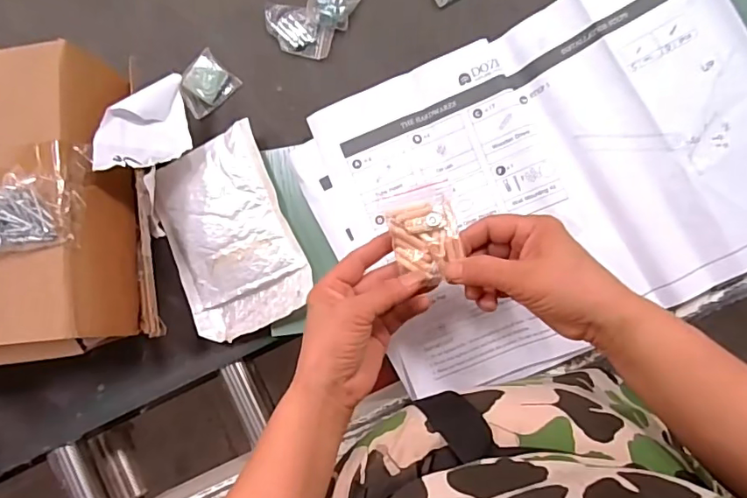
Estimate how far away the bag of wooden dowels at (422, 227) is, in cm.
38.8
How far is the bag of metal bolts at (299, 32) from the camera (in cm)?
49.1
